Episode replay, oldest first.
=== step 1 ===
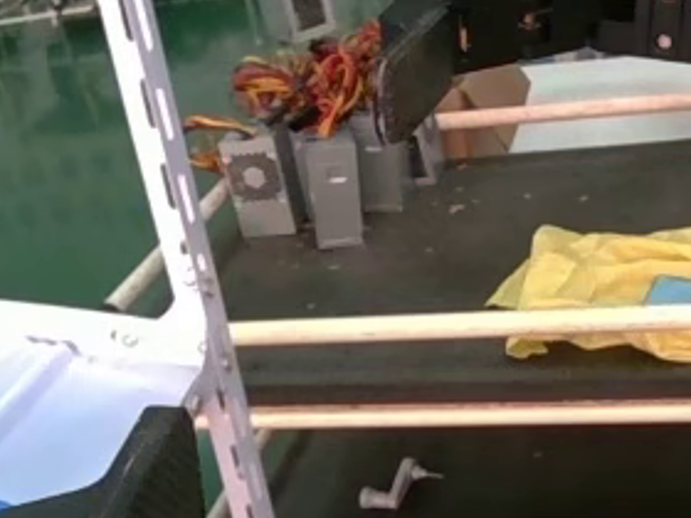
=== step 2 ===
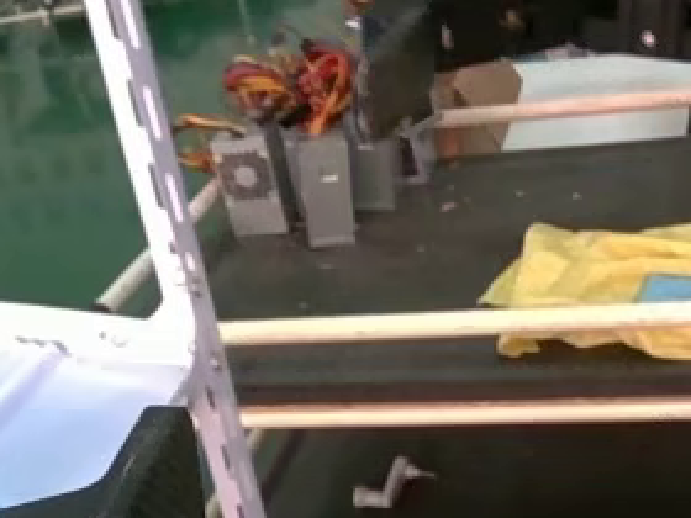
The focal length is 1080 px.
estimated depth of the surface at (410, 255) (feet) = 4.7
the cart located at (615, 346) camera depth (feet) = 3.8
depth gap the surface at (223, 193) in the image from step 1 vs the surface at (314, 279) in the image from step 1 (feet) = 0.8
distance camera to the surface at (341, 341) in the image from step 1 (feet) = 4.1
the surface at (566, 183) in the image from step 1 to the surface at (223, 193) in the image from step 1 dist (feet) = 1.7
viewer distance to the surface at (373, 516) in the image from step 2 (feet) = 4.9
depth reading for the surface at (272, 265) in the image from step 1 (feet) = 4.8
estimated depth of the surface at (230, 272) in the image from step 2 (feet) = 4.8
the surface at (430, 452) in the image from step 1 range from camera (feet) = 5.3
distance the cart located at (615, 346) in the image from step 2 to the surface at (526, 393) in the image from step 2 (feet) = 0.4
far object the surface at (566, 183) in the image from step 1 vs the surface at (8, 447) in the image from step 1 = surface at (566, 183) in the image from step 1
